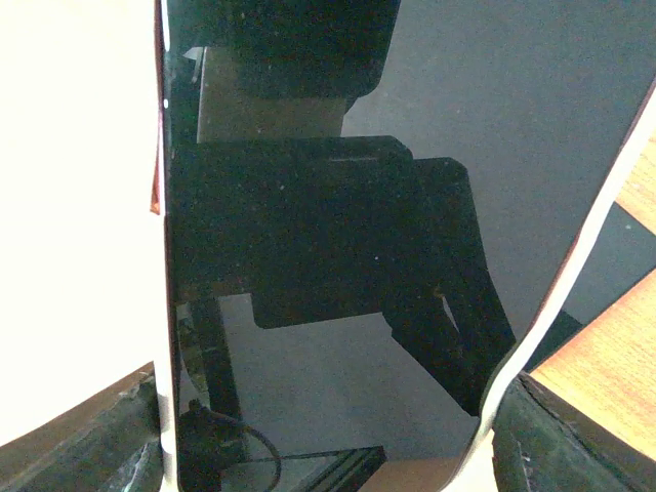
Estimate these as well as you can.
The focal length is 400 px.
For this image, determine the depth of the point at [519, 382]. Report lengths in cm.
9.0 centimetres
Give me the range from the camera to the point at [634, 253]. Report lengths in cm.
25.2 centimetres
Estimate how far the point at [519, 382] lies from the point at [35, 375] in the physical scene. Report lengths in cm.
28.4 centimetres
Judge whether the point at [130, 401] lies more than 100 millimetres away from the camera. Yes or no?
no
